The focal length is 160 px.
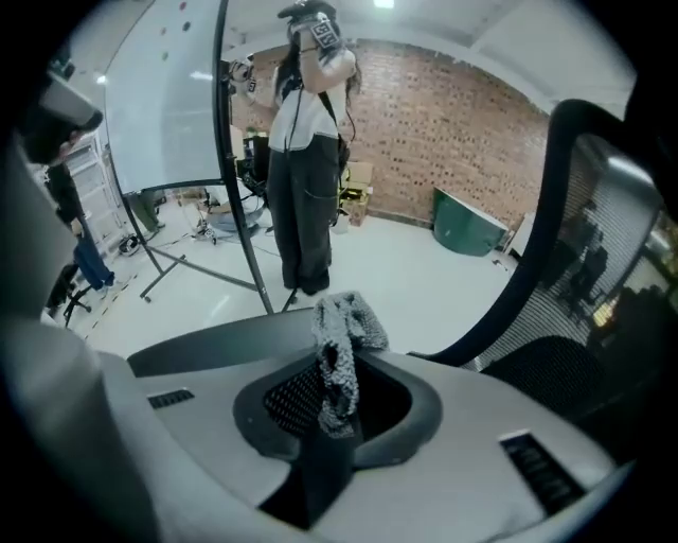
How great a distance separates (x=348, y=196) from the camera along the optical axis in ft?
6.070

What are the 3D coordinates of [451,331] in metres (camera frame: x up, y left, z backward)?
(-0.435, -0.784, -0.956)

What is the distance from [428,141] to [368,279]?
6.257 ft

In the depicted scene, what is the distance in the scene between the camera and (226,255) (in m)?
1.291

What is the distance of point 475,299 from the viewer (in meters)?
1.199

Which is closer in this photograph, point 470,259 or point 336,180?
point 336,180

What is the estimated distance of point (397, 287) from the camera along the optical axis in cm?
123.1

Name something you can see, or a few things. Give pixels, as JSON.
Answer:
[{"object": "grey cloth", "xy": [340, 356]}]

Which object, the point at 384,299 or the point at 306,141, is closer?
the point at 306,141

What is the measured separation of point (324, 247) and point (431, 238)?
174.7 centimetres

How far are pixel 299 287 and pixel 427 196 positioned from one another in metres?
2.060

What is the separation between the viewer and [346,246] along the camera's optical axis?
5.251 feet

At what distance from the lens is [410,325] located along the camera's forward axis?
3.222 ft

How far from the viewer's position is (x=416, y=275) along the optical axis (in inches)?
54.03

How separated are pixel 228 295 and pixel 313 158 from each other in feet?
3.457

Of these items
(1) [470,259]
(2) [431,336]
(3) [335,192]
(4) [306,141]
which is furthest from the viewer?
(1) [470,259]

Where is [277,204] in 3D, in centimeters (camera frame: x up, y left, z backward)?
(34.1, 33.1, -76.5)

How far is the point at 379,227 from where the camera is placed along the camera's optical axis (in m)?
2.018
